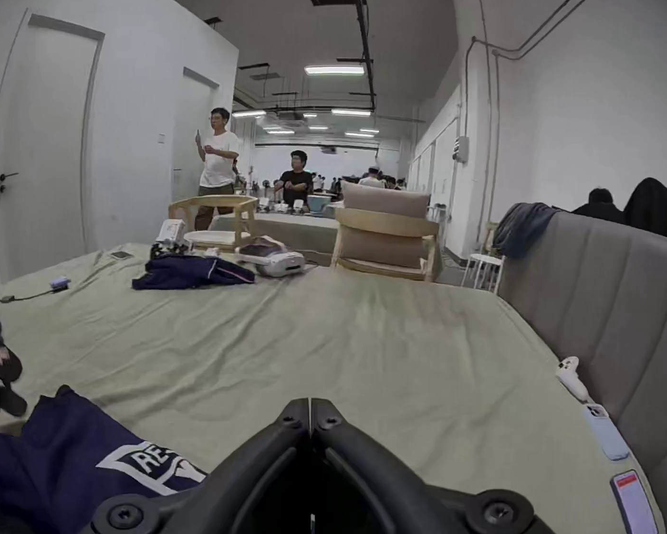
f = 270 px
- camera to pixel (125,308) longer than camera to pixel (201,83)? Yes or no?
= No
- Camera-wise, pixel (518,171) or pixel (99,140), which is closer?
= pixel (99,140)
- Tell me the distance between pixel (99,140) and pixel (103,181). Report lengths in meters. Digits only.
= 0.38
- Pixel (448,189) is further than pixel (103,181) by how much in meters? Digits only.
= 2.87
